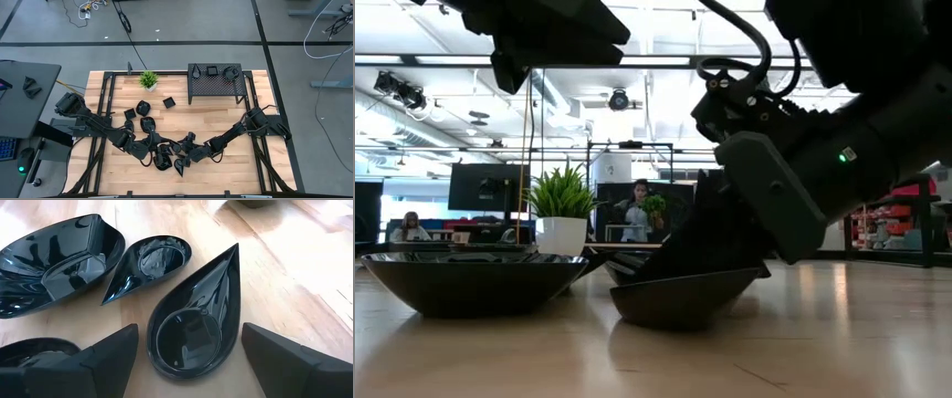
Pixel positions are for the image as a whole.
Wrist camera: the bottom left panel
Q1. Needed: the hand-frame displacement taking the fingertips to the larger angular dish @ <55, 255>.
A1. Left by 0.101 meters, up by 0.041 meters, forward by 0.041 meters

